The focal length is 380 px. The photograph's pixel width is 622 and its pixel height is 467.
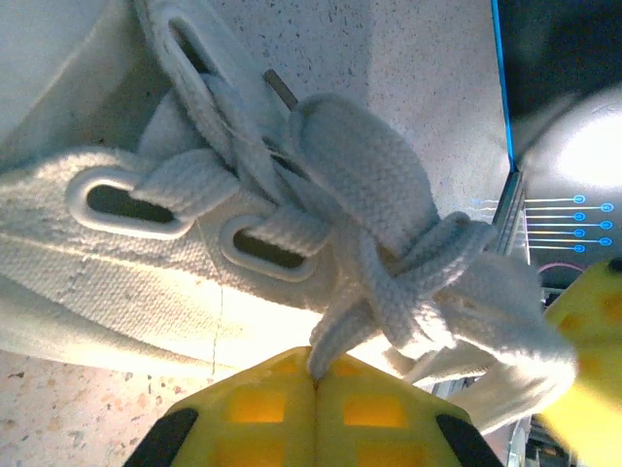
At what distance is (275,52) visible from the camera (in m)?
0.177

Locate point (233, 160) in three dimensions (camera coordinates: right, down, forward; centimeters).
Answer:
(-1.7, -1.6, 8.4)

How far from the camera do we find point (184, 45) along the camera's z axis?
81mm

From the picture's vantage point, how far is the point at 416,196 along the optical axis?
7.7 centimetres

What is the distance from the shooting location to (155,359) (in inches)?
3.59

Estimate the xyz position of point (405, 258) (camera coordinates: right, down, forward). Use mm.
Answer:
(20, 5, 78)

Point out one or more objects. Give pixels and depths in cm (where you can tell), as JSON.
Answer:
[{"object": "laces", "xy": [374, 190]}, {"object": "speckled table", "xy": [428, 88], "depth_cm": 32.5}, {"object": "shoe", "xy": [68, 263], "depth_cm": 7.2}]

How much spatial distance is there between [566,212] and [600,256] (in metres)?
0.107

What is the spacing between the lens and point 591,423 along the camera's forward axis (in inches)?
3.65

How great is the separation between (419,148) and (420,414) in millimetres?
279

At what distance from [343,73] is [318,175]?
16.0 cm

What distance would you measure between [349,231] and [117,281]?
0.165 ft

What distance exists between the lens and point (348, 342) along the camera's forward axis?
0.078 metres

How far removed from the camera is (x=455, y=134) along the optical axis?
38.7 cm

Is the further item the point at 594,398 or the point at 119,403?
the point at 119,403

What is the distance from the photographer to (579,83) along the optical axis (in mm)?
556

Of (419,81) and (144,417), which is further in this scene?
(419,81)

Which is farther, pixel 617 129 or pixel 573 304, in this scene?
pixel 617 129
